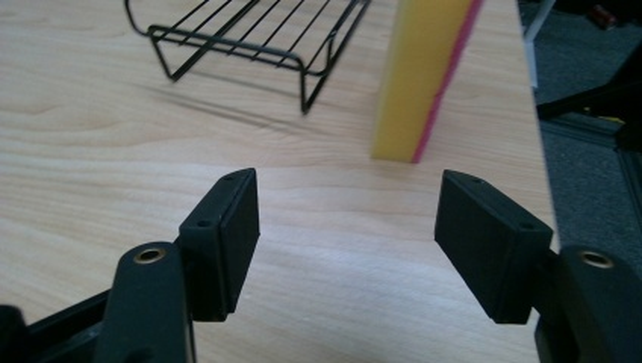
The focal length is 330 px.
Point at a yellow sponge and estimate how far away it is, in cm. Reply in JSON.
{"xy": [433, 21], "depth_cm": 13.0}
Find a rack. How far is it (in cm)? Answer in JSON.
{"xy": [277, 34], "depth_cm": 28.9}
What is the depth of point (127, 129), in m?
0.217
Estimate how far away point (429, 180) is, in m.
0.194
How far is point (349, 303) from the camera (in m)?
0.153
